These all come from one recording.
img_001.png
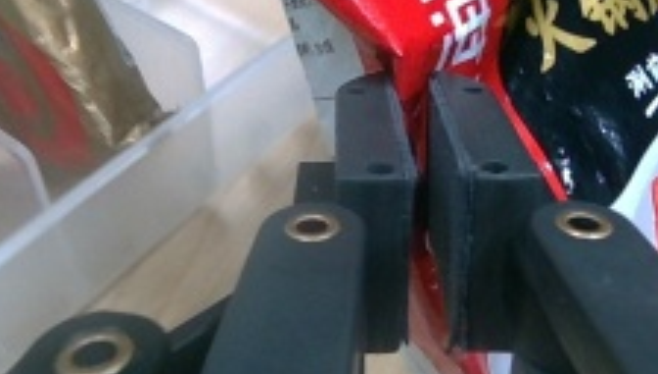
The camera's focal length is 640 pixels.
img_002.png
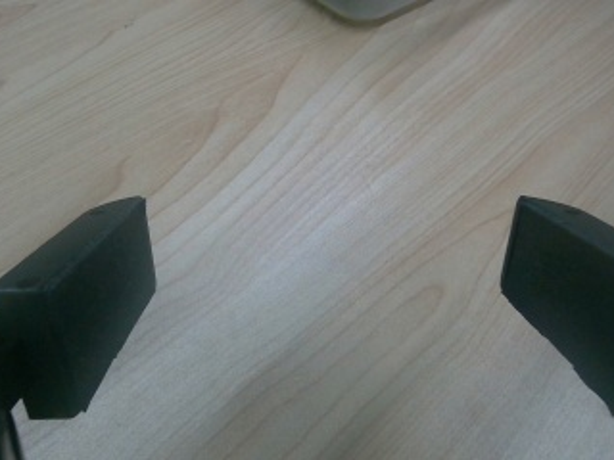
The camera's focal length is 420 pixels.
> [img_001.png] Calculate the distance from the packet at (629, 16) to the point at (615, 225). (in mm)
104 millimetres
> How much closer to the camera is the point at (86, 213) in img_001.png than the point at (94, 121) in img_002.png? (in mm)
36 millimetres
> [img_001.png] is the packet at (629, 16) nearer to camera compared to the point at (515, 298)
no
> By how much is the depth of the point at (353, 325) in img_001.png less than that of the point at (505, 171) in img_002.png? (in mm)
117 millimetres
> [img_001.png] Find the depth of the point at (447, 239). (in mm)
87 millimetres
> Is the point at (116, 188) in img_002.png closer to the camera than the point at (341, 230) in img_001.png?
no
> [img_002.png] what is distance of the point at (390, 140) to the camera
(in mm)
189 millimetres
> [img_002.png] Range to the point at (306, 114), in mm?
199 millimetres
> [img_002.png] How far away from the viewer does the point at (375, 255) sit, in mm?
155 millimetres
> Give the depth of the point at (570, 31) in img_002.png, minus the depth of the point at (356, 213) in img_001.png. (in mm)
155 millimetres
